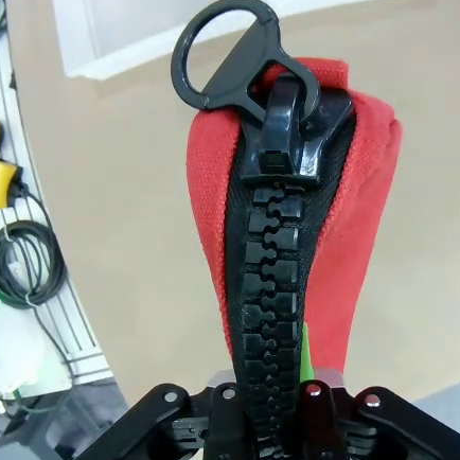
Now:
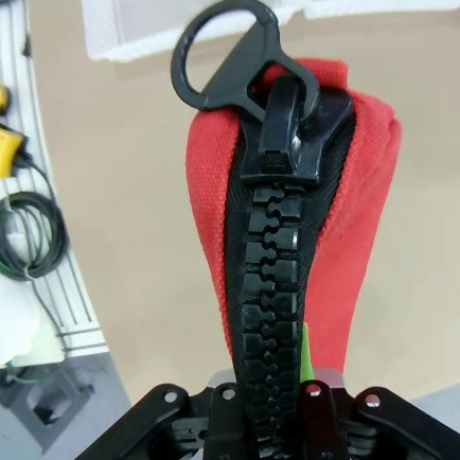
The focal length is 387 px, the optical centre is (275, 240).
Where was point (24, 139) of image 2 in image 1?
[19, 169]
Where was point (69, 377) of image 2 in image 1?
[87, 414]
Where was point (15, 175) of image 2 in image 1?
[12, 205]
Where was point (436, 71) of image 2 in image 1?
[409, 55]
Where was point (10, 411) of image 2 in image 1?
[29, 449]
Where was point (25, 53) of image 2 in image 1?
[13, 86]
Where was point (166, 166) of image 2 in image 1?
[151, 177]
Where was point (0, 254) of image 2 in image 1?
[1, 284]
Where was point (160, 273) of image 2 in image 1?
[154, 285]
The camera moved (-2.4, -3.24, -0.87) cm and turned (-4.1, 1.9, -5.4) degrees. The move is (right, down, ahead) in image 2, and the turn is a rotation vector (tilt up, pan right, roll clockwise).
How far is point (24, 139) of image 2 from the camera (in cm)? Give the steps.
Match in image 1: (19, 169)
Lens distortion: too large to triangulate
Depth ≈ 51.5 cm
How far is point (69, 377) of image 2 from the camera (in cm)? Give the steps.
Match in image 1: (87, 414)
Lens distortion: too large to triangulate
Depth ≈ 144.0 cm
